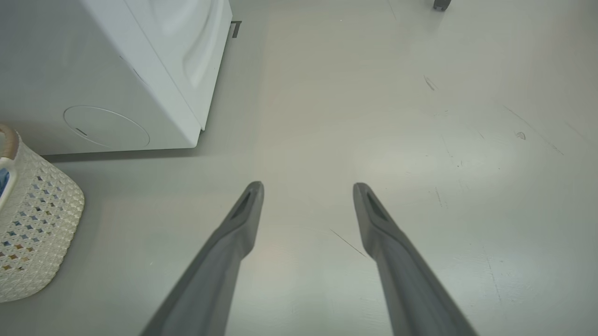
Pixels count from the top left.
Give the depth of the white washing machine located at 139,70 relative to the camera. 26.6 cm
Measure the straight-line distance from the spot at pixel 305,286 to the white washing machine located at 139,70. 34.6 cm
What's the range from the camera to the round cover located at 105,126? 33.9 cm
